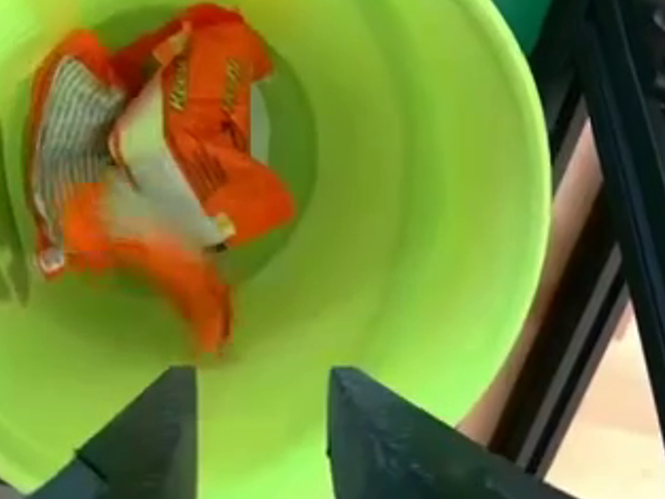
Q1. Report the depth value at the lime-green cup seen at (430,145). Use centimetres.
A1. 19 centimetres

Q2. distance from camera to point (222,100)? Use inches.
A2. 8 inches

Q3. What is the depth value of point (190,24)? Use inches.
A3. 8 inches

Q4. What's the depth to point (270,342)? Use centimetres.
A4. 23 centimetres

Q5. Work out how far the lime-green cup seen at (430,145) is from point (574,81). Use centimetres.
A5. 10 centimetres

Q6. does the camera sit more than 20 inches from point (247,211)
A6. no

